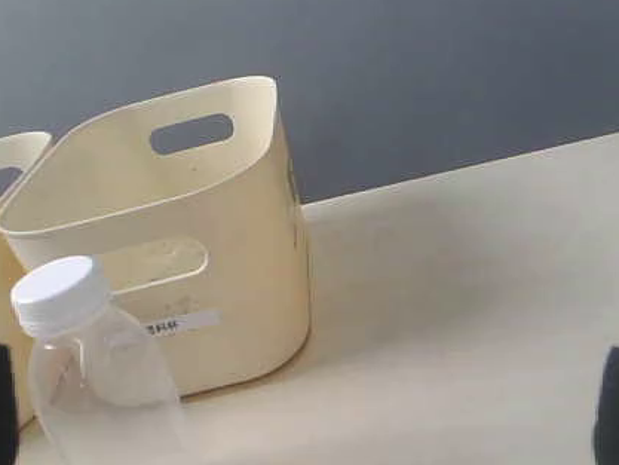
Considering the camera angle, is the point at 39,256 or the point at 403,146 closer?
the point at 39,256

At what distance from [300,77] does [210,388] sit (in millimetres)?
578

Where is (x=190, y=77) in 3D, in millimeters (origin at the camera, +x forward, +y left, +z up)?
(972, 159, 207)

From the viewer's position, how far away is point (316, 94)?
974mm

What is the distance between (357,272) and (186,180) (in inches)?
7.36

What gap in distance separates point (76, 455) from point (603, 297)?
323mm

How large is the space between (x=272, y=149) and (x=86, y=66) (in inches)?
23.89

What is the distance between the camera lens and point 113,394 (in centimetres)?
34.0

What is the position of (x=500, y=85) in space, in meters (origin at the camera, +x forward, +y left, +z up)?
(0.956, -0.252, 0.194)

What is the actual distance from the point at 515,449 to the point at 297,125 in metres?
0.681

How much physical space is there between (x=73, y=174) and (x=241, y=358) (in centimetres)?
21.9

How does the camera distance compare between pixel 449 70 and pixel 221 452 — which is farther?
pixel 449 70

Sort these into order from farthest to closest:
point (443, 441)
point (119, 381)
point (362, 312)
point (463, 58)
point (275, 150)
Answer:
point (463, 58)
point (362, 312)
point (275, 150)
point (443, 441)
point (119, 381)

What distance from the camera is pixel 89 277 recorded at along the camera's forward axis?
12.75 inches

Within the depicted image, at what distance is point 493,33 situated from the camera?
0.924 meters

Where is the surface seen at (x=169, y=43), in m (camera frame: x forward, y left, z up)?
(0.950, 0.183, 0.247)

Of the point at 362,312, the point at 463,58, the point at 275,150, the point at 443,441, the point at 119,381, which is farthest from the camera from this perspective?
the point at 463,58

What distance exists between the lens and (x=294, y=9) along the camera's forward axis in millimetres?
923

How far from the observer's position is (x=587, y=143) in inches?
26.33

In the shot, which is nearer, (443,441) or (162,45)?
(443,441)

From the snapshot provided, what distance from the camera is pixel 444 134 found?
99.1cm

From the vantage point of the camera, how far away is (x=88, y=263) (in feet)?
1.089

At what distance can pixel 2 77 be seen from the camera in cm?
98.1
